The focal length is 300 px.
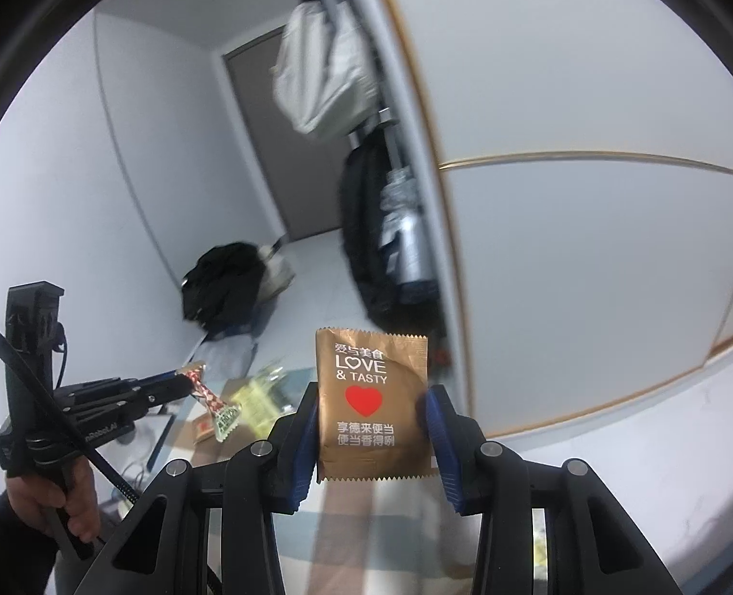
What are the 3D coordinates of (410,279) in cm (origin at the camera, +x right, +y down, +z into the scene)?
(7.0, -2.9, 47.0)

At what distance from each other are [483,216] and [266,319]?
145.9 centimetres

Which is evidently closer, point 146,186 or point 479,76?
point 479,76

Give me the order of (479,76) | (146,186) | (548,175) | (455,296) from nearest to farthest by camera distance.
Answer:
(479,76), (548,175), (455,296), (146,186)

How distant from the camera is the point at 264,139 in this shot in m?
2.234

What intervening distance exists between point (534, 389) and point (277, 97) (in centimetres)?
72.9

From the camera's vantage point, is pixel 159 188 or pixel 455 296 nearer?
pixel 455 296

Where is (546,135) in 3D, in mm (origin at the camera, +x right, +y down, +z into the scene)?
(198, -187, 250)

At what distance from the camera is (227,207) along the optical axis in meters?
1.942

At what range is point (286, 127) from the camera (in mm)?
2174

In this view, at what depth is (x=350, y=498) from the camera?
10.58 inches

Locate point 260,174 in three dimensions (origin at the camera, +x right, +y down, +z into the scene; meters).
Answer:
(-0.955, -1.113, 2.372)

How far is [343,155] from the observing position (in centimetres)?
228.7

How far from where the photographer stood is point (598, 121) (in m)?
0.223

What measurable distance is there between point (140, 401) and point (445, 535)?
0.297 metres

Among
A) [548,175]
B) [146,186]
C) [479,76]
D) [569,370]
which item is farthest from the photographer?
[146,186]

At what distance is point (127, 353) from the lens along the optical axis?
960 millimetres

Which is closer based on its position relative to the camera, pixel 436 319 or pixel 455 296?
pixel 455 296

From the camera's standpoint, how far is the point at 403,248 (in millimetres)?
470

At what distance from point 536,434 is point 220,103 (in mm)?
2884

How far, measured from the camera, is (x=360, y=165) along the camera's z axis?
19.17 inches

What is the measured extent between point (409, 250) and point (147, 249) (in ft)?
4.500

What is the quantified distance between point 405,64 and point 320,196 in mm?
2417
